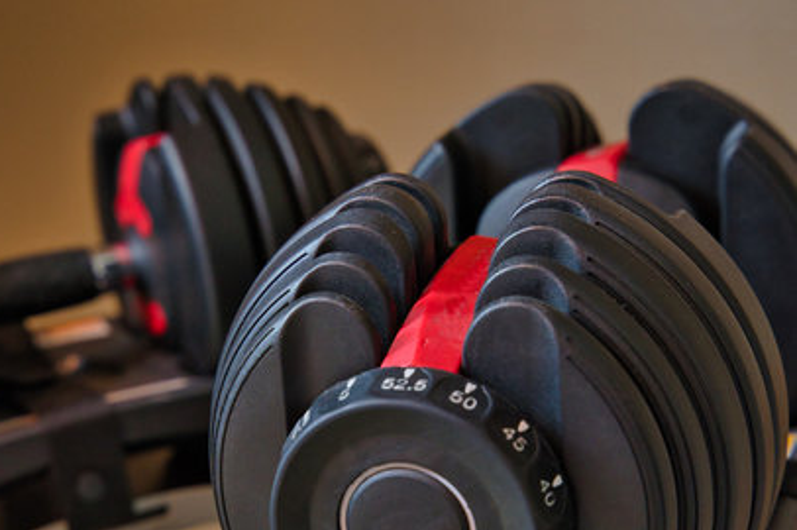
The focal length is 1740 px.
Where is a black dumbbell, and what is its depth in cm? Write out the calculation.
Pixel: (499, 413)
Edges: (212, 440), (786, 389)
Size in pixels = sqrt((786 - 212)**2 + (440 - 389)**2) = 576 px
True size ~ 18.9 cm
Depth = focal length * true size / size in pixels = 1740 * 18.9 / 576 = 57.1 cm
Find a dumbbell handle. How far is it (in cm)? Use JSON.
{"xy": [34, 283], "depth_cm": 115.2}
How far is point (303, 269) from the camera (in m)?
0.605
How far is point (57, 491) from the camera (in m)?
1.027
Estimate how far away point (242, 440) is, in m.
0.609
